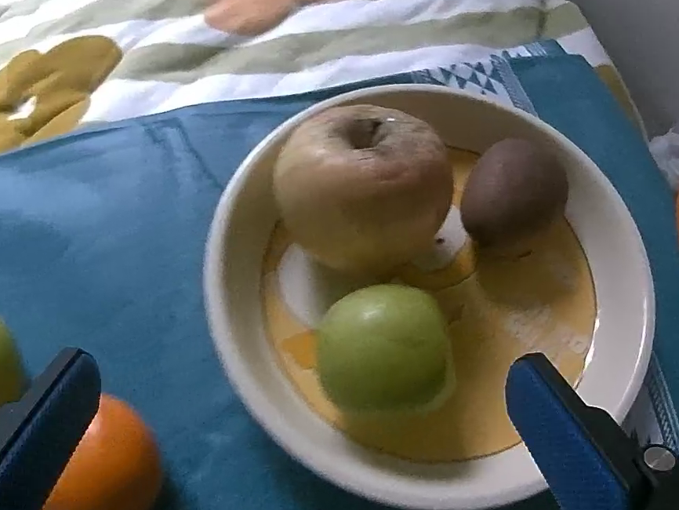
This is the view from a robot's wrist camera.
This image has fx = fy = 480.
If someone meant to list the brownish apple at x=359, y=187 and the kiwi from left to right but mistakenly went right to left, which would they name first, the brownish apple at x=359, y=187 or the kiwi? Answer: the kiwi
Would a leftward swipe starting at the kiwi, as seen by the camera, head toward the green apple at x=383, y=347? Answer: yes
